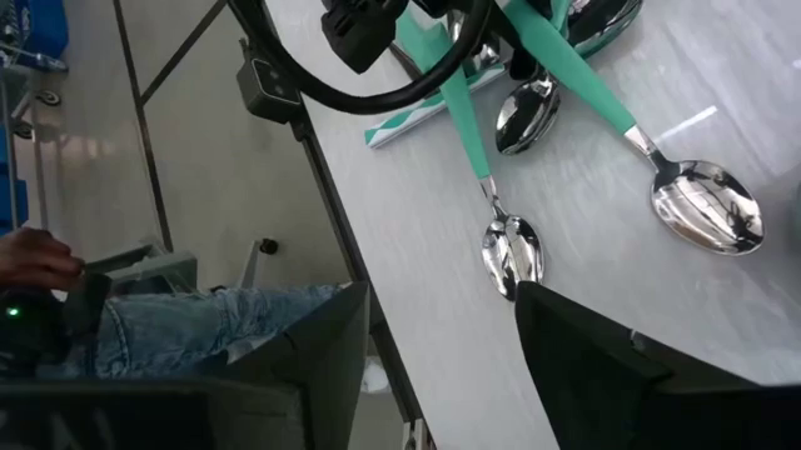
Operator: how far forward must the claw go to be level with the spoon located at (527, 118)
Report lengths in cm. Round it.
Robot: 17 centimetres
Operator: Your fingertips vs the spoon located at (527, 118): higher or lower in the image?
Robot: lower
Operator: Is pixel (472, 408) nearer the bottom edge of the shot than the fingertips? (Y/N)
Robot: Y
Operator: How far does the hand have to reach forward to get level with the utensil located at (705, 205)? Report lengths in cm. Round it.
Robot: 11 centimetres
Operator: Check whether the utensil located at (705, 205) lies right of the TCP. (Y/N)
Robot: Y
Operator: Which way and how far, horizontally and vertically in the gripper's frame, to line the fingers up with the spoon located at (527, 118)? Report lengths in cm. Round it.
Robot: 7 centimetres to the right, then 3 centimetres up
